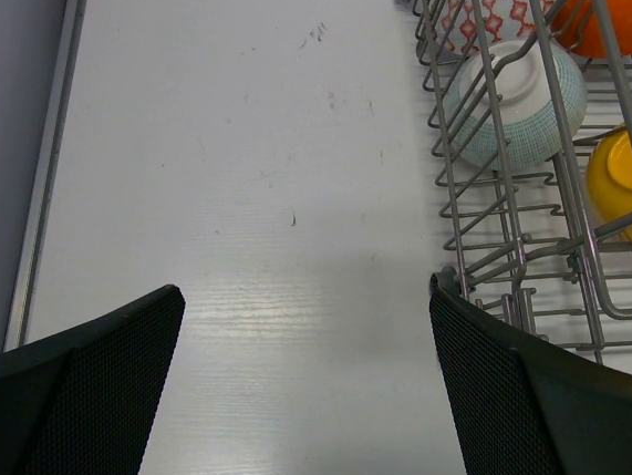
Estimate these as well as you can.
* **d_depth(pixel (270, 278), pixel (470, 415)):** 274 mm
* **camera range to pixel (353, 455):** 340 mm
* **pixel (536, 63) camera depth:** 317 mm
